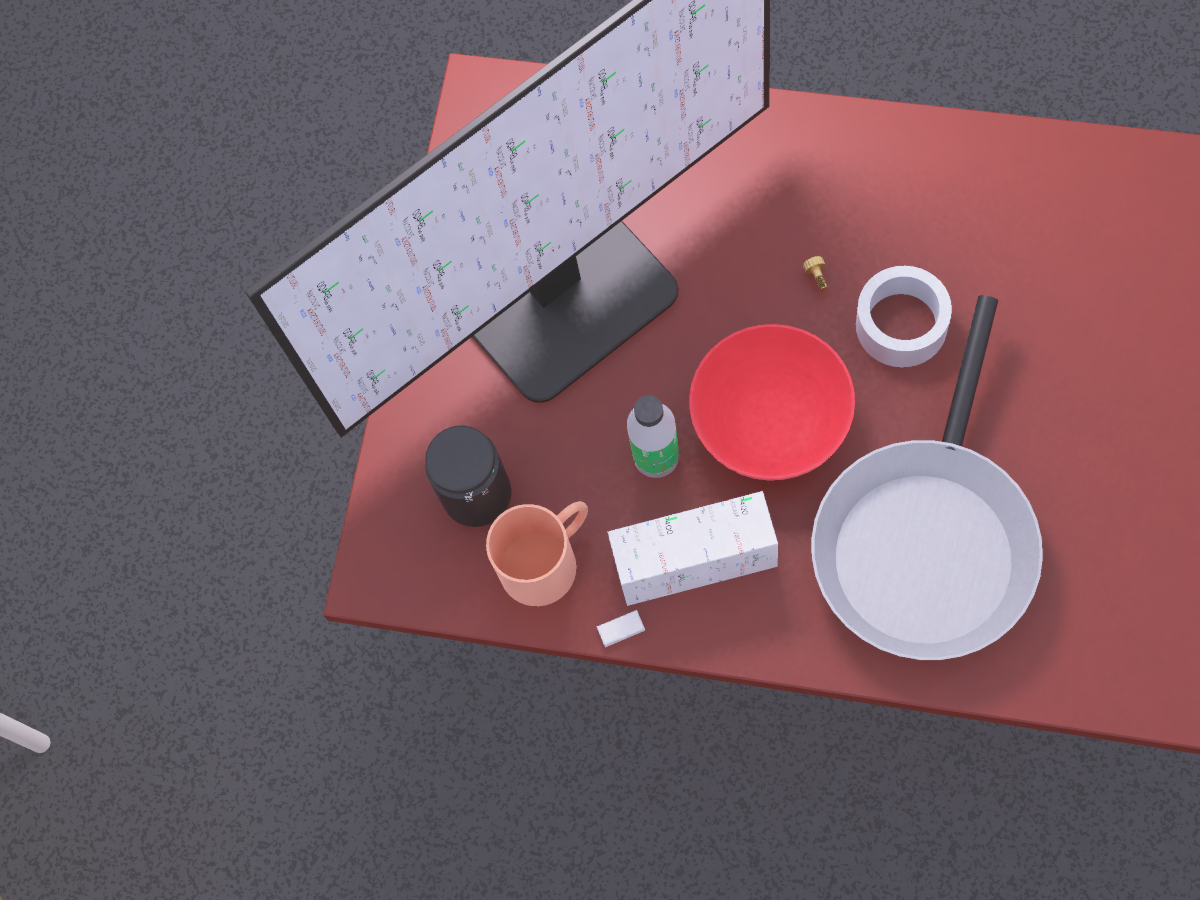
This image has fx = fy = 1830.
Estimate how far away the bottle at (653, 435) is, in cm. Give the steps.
Physical span ≈ 4.9 cm
Opposite edges: (630, 440), (676, 432)
Apparent span = √((676 - 630)² + (440 - 432)²) = 47 px
Distance from the camera = focal length × physical span / apparent span = 1830 × 4.9 / 47 = 190.8 cm
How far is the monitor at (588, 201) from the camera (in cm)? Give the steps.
Physical span ≈ 60.1 cm
Opposite edges: (319, 404), (769, 66)
Apparent span = √((769 - 319)² + (404 - 66)²) = 563 px
Distance from the camera = focal length × physical span / apparent span = 1830 × 60.1 / 563 = 195.4 cm
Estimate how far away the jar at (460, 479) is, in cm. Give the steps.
Physical span ≈ 7.7 cm
Opposite edges: (435, 492), (500, 460)
Apparent span = √((500 - 435)² + (492 - 460)²) = 72 px
Distance from the camera = focal length × physical span / apparent span = 1830 × 7.7 / 72 = 195.7 cm
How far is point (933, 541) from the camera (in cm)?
196.3
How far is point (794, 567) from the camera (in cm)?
197.1
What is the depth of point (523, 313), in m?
2.084
